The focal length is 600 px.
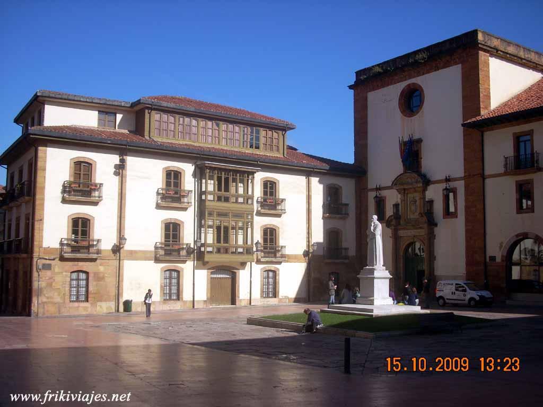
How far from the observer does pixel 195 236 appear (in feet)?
124

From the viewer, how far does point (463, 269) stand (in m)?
38.2

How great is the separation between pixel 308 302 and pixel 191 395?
31558 millimetres

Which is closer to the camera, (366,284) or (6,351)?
(6,351)

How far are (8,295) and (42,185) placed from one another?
9.19m

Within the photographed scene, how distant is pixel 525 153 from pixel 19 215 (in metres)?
30.7

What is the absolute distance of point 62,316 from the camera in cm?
3256

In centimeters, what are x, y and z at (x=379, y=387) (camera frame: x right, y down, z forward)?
(216, 368, 1212)

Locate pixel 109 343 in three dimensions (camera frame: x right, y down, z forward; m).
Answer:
(-5.18, 4.49, 19.33)

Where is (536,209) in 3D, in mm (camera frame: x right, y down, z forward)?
(15109, 318, 34469)

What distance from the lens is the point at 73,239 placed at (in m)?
33.7

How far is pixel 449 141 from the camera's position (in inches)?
1565

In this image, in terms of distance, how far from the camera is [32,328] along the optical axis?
25078 mm

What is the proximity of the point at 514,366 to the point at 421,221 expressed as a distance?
26.9 m

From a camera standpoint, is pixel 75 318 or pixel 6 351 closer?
pixel 6 351

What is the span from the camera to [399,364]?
49.1 feet

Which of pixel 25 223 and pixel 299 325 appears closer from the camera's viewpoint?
pixel 299 325

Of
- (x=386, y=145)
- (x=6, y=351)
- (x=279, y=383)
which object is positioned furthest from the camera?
(x=386, y=145)

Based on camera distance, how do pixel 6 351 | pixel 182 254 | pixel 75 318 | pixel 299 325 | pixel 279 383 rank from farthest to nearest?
pixel 182 254 → pixel 75 318 → pixel 299 325 → pixel 6 351 → pixel 279 383

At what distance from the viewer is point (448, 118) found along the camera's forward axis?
40.1m

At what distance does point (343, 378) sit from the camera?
13.2 meters

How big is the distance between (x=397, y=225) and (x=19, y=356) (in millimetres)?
31173

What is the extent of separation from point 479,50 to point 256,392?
32.7 metres
